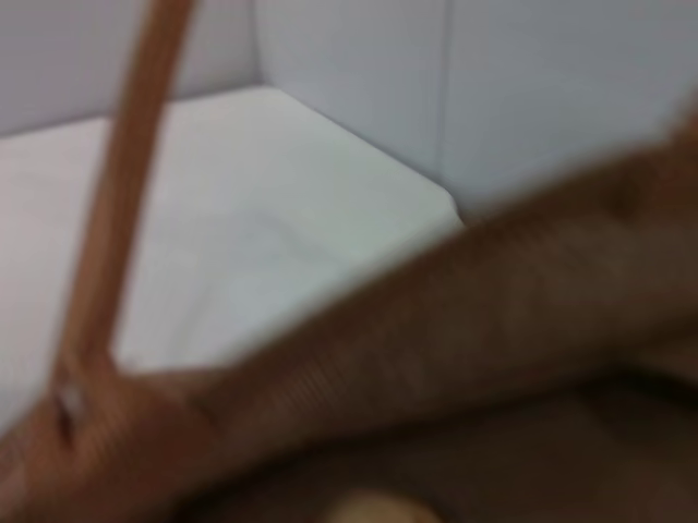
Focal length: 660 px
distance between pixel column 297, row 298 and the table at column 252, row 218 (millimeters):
125
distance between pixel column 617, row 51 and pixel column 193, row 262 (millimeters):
312
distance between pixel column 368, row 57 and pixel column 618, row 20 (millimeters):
290
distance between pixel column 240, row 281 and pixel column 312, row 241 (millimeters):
71
